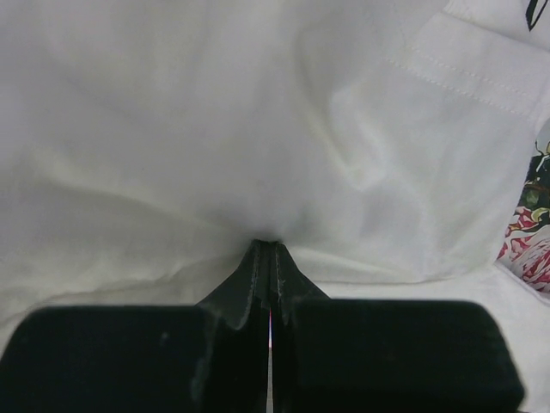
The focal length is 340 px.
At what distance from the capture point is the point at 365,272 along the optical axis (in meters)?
0.168

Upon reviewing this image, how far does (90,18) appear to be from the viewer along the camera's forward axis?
0.321ft

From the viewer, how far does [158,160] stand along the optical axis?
0.406ft

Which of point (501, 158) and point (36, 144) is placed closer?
point (36, 144)

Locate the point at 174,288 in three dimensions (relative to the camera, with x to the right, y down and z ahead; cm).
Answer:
(-4.6, 3.6, 15.1)

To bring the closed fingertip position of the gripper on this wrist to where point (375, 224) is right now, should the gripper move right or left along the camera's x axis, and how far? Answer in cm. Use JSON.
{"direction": "right", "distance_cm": 4.9}

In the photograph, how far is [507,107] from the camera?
5.46 inches

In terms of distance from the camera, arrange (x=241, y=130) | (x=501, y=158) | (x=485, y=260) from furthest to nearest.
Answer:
(x=485, y=260)
(x=501, y=158)
(x=241, y=130)

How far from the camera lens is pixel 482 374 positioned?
0.098 feet

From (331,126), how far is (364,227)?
0.166 feet

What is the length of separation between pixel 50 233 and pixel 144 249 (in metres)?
0.035

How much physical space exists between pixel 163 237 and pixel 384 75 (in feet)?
0.356

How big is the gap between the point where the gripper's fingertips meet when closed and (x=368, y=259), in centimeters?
5.1

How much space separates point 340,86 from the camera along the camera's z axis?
124mm

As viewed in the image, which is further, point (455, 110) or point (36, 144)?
point (455, 110)

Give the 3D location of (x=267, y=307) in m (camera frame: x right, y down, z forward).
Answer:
(-0.002, 0.025, 0.086)

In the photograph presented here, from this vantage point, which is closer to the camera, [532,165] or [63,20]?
[63,20]

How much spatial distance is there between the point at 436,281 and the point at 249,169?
0.123 meters

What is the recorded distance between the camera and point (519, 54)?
0.129 meters

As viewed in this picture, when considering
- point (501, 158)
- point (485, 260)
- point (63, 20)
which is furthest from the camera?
point (485, 260)

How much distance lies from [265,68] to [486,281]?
6.69 inches

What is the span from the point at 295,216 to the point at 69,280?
0.317ft

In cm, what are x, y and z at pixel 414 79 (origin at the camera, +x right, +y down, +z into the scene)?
(5.3, -4.9, 12.8)

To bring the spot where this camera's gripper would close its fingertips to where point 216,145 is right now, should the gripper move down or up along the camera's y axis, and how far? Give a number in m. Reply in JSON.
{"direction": "up", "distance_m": 0.041}

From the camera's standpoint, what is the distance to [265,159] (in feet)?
0.431

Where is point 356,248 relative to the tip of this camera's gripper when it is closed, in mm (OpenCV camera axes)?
(41, 1, 11)

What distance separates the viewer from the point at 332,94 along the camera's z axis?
12.5 centimetres
